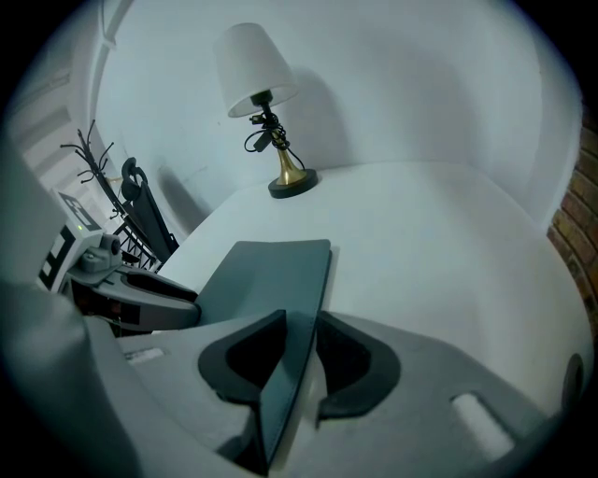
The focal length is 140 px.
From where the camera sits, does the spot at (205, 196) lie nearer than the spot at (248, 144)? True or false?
False
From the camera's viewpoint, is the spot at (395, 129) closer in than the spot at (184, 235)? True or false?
True
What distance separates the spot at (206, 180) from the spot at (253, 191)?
Approx. 13.3 inches
